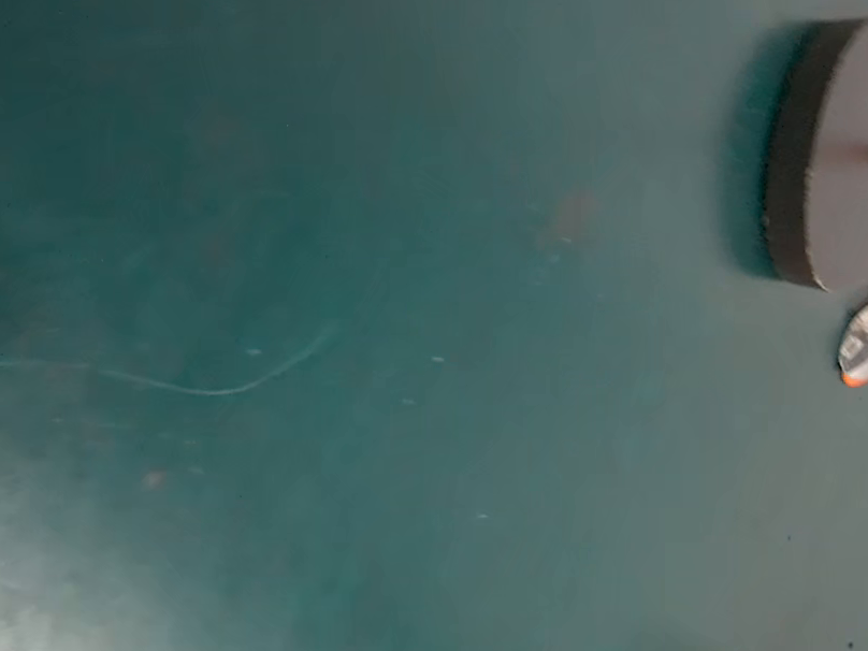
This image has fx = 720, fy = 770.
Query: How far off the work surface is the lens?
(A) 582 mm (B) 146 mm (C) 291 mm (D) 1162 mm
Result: B
